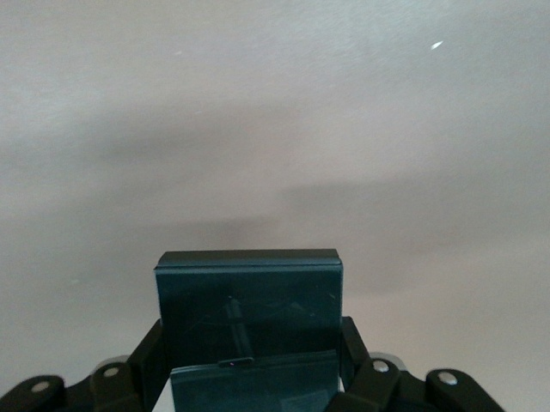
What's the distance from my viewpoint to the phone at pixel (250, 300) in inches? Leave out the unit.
5.1
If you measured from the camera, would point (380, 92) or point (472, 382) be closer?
point (472, 382)
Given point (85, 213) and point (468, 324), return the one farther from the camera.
point (468, 324)
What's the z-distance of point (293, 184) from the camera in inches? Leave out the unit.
8.4
